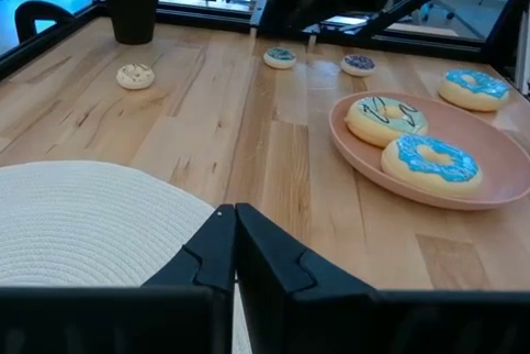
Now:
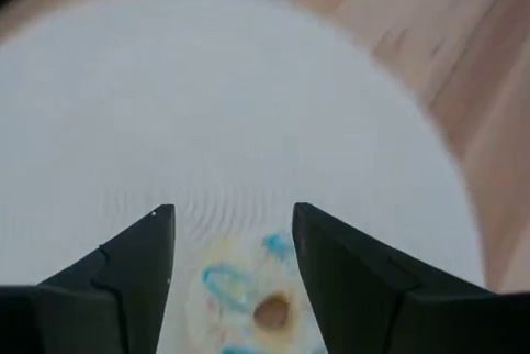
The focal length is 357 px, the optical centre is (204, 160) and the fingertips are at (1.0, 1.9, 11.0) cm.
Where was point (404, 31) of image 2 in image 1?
[189, 160]
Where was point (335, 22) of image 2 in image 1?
[135, 167]
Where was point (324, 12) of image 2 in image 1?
[124, 164]
